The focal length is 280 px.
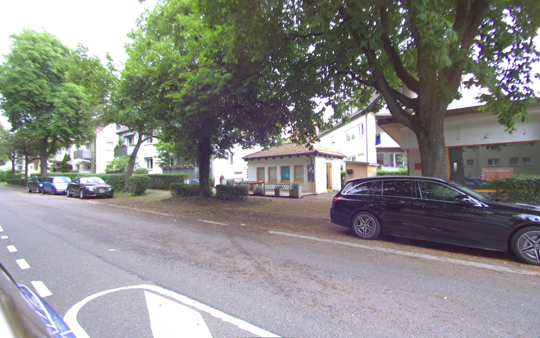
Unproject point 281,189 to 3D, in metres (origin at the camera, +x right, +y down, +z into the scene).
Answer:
(0.98, 1.30, 17.57)

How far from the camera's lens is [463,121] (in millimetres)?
11824

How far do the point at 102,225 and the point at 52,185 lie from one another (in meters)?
17.3

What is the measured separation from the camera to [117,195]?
1978cm

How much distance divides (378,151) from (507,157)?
9864 mm

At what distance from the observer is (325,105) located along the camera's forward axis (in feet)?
30.4

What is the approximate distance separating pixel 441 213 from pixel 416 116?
167 inches

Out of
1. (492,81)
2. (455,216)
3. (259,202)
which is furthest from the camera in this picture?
(259,202)

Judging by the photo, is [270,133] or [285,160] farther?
[285,160]

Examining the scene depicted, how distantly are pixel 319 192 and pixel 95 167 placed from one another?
35665mm

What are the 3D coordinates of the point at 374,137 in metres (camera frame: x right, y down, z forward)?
(9.32, -2.59, 24.16)

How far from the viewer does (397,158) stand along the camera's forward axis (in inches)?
1019

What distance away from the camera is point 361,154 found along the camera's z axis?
25.6m

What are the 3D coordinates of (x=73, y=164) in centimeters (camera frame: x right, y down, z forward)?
(-2776, -47, 4060)

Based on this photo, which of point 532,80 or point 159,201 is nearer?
point 532,80

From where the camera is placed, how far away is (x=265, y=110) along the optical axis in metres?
14.9

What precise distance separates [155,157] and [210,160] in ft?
44.8

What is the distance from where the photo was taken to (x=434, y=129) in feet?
26.4

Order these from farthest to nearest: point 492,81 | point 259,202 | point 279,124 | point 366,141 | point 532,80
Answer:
point 366,141
point 279,124
point 259,202
point 532,80
point 492,81

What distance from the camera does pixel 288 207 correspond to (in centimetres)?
1255

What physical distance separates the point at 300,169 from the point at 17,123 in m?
33.6

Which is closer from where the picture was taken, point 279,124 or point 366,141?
point 279,124

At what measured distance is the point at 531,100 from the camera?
23.6 ft
